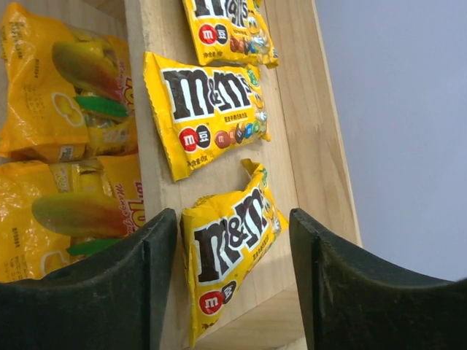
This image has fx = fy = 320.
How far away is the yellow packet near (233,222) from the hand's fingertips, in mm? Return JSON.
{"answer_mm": 5}
